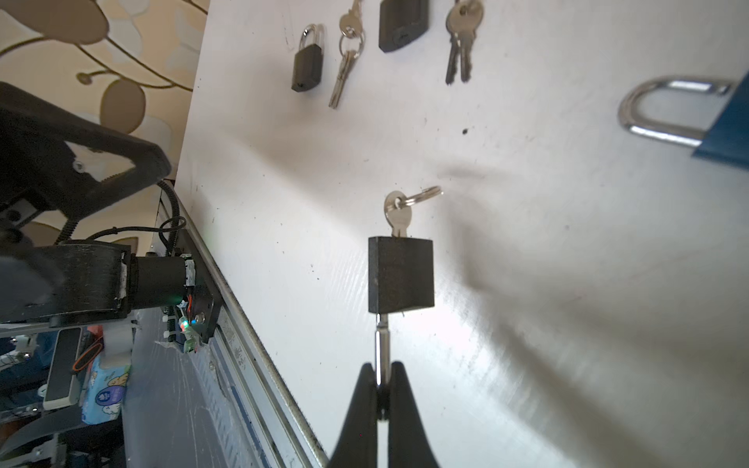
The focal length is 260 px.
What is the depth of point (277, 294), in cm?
24.4
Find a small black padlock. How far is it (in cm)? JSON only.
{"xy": [308, 59], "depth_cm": 22.2}
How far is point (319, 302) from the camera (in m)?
0.204
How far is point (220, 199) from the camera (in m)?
0.357
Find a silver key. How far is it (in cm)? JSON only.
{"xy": [464, 16], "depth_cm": 14.1}
